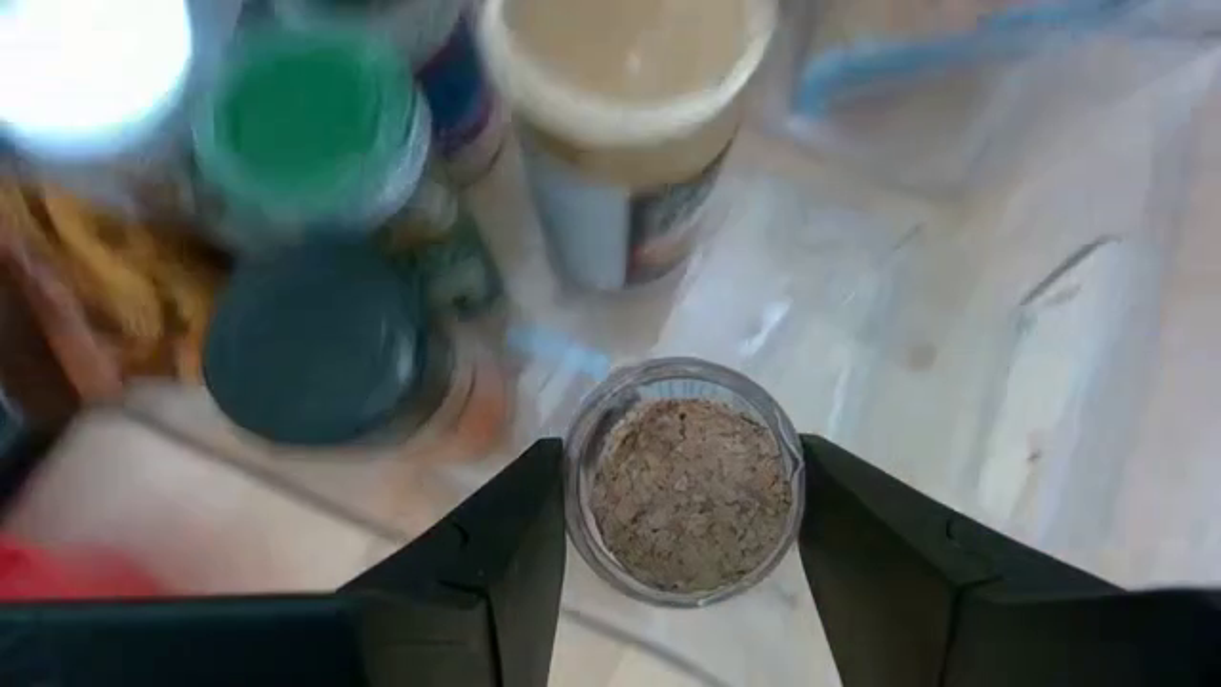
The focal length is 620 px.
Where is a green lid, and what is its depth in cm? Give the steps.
Location: (302, 123)
Endpoints: (195, 125), (409, 125)
Apparent span = 409 − 195 = 214 px
Physical span ≈ 4.4 cm
Depth = focal length × physical span / apparent span = 620 × 4.4 / 214 = 12.7 cm
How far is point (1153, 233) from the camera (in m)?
0.241
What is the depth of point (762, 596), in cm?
21.4
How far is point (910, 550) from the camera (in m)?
0.065
